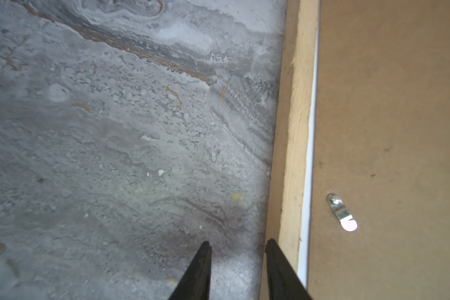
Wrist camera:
What is the remaining forward travel for the fingers to reach the small metal clip? (in centimeters)

3.0 cm

Range to the brown backing board at (401, 135)? (in centimeters)

13.9 cm

As seen by the hand camera, should the hand move up or down to line up on the brown backing board at (401, 135)?

Up

gripper has to go left to reach the small metal clip? Write 1 for yes and 0 for no.

0

how much to nudge the hand left or right for the brown backing board at (401, 135)
(in centimeters)

Right 13.5 cm

